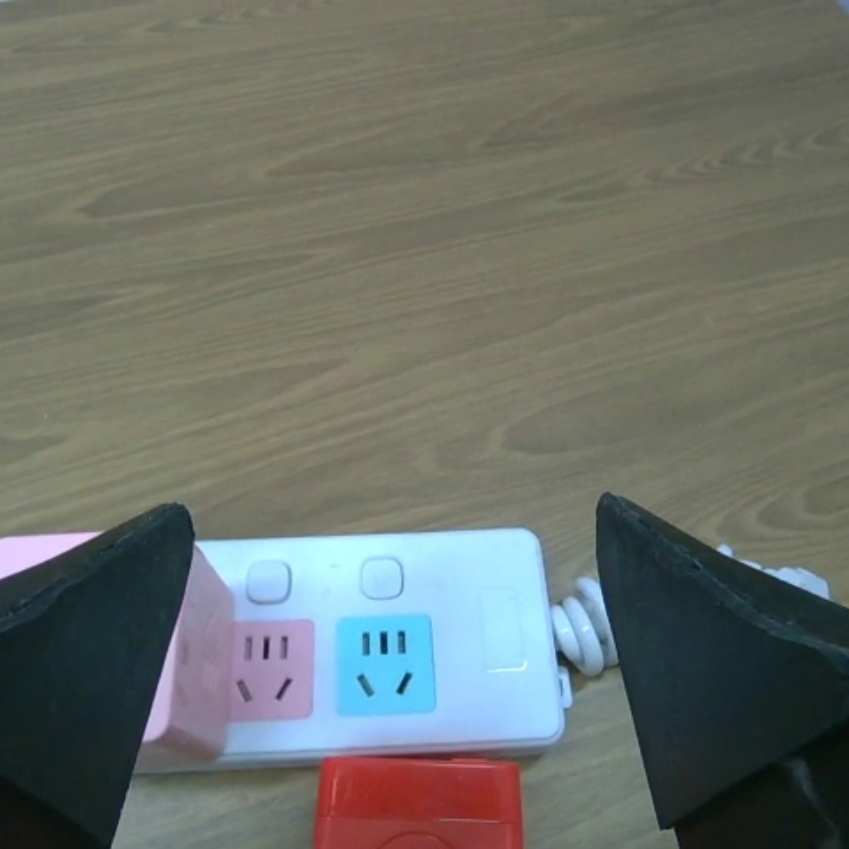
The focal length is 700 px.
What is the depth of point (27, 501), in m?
0.306
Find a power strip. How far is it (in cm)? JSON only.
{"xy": [382, 644], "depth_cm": 24.9}
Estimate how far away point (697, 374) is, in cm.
34.4
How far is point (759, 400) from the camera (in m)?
0.337
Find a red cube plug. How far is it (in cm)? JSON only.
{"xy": [379, 803], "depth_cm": 19.7}
